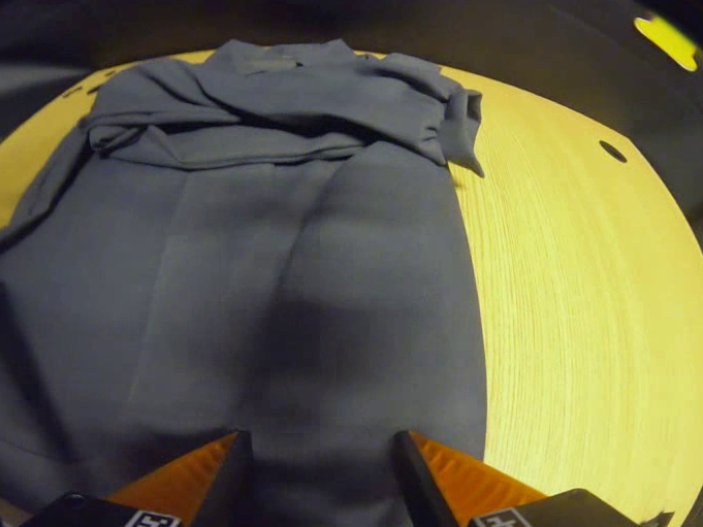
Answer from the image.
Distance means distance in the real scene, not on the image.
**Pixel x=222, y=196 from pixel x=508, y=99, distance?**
Roughly 0.442 m

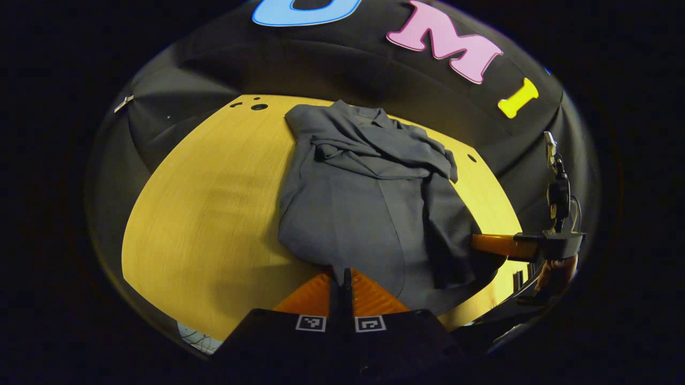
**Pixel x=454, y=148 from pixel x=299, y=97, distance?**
Roughly 0.591 m

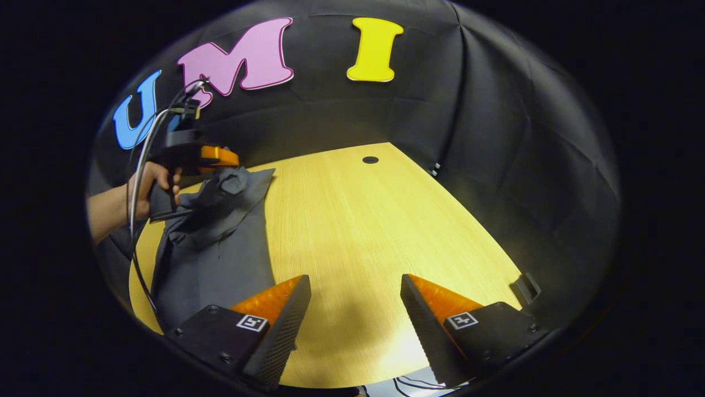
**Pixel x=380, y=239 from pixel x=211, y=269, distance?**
Roughly 0.365 m

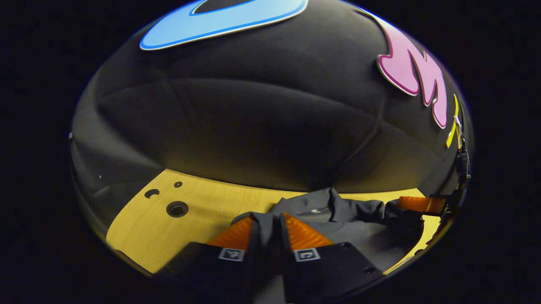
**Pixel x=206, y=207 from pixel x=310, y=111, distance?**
Roughly 0.286 m

